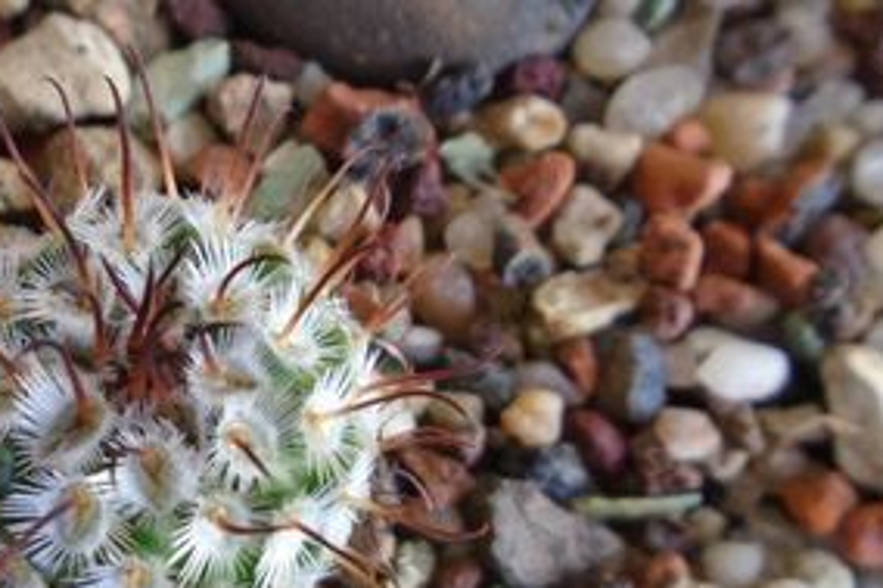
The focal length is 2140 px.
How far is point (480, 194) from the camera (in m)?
0.213
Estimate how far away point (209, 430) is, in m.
0.156
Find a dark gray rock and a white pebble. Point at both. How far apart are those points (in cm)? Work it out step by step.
Dark gray rock: at (542, 539), depth: about 19.8 cm
White pebble: at (738, 365), depth: about 20.7 cm
Offset in the image plane: about 2.6 cm
Depth offset = 20.7 - 19.8 = 0.9 cm
Straight-line distance = sqrt(offset in the image plane^2 + depth offset^2) = sqrt(2.6^2 + 0.9^2) = 2.8 cm
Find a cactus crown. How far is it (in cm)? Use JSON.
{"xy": [150, 421], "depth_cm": 15.6}
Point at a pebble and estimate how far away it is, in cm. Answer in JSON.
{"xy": [57, 60], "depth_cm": 20.7}
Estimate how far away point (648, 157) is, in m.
0.214
